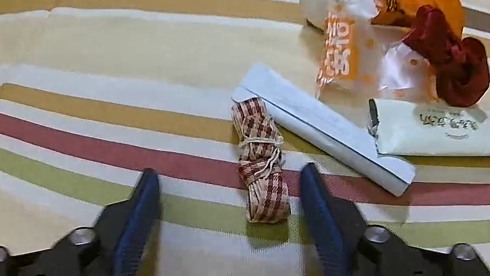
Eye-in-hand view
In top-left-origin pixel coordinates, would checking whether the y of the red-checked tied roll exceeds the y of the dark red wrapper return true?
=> yes
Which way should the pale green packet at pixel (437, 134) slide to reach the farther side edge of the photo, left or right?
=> left
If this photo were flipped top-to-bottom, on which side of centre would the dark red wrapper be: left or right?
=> right
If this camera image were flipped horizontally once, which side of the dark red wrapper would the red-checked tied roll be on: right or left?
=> right
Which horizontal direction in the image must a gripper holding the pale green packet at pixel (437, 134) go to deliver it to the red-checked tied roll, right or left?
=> left
